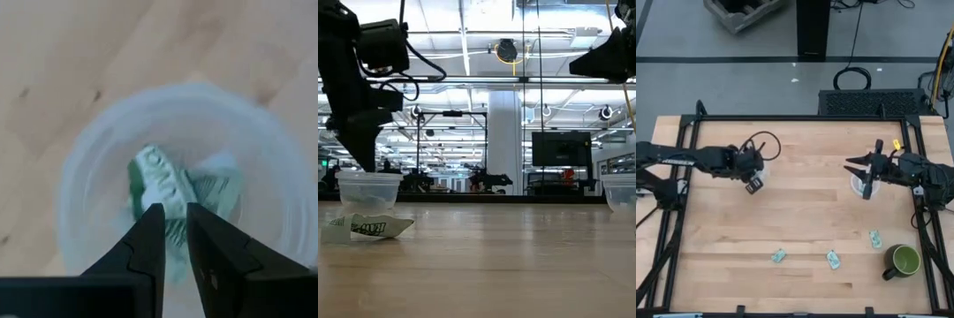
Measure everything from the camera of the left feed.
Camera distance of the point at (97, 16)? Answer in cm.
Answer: 18.7 centimetres
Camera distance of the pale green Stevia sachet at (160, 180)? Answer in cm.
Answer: 15.2 centimetres
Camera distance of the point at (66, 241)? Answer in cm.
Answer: 13.1 centimetres
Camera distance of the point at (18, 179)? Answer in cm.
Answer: 18.5 centimetres
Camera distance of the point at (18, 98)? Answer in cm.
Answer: 19.0 centimetres
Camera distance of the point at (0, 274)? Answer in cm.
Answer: 18.2 centimetres
